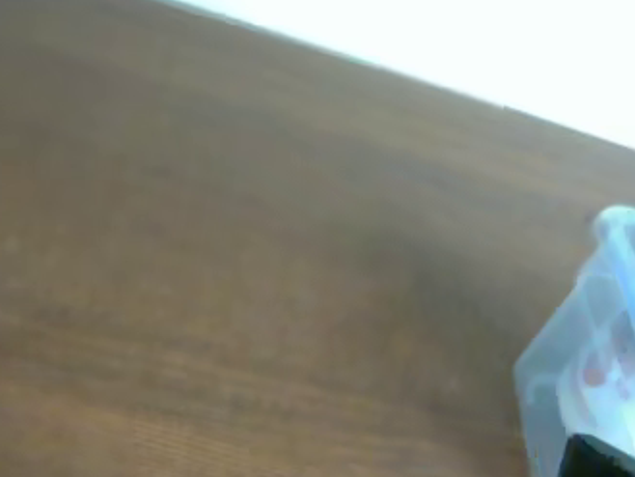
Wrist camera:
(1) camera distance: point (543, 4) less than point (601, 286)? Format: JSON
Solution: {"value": false}
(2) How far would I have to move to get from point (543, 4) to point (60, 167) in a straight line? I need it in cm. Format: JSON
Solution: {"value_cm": 43.5}
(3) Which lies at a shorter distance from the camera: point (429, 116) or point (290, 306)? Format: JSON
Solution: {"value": "point (290, 306)"}
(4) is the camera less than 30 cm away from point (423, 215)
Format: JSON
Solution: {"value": false}
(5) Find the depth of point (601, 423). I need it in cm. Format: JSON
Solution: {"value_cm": 28.1}
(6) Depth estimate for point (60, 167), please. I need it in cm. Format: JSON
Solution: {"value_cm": 34.9}
